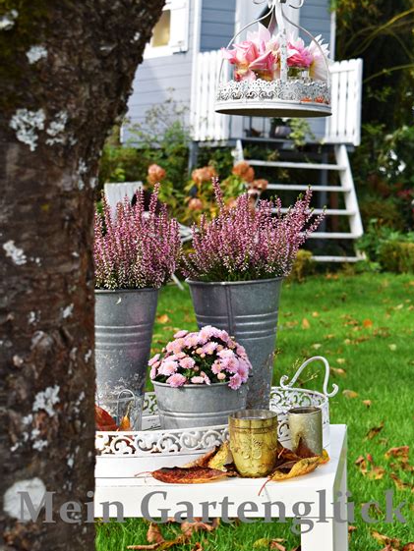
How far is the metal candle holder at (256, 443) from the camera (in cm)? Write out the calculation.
Edge pixels: (252, 409), (252, 478)
Real size ~ 18.7 cm
Size in the image = 478 - 409 = 69 px
Focal length ~ 930 px
Distance = focal length * real size / size in the image = 930 * 18.7 / 69 = 252.0 cm
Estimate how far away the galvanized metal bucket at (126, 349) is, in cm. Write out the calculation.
Edge pixels: (135, 289), (135, 395)
Real size ~ 35.0 cm
Size in the image = 395 - 289 = 106 px
Distance = focal length * real size / size in the image = 930 * 35.0 / 106 = 307.1 cm
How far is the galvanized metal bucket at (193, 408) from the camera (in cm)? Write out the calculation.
Edge pixels: (156, 404), (246, 406)
Real size ~ 26.5 cm
Size in the image = sqrt((246 - 156)**2 + (406 - 404)**2) = 90 px
Distance = focal length * real size / size in the image = 930 * 26.5 / 90 = 273.8 cm
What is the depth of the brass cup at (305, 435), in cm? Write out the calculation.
Edge pixels: (305, 407), (305, 457)
Real size ~ 14.6 cm
Size in the image = 457 - 407 = 50 px
Distance = focal length * real size / size in the image = 930 * 14.6 / 50 = 271.6 cm
